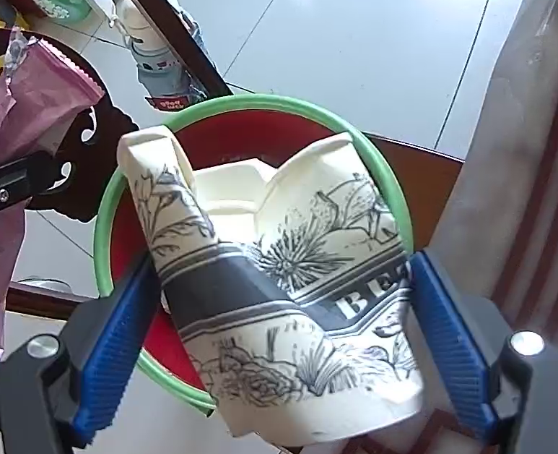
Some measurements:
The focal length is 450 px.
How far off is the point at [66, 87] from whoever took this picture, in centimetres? 17.7 centimetres
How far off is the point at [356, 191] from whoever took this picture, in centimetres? 12.4 centimetres
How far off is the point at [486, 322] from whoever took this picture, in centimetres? 8.6 centimetres
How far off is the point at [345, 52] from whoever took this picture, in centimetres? 107.8 centimetres
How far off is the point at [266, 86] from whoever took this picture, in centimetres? 111.4 centimetres
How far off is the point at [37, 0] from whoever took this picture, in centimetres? 126.7 centimetres
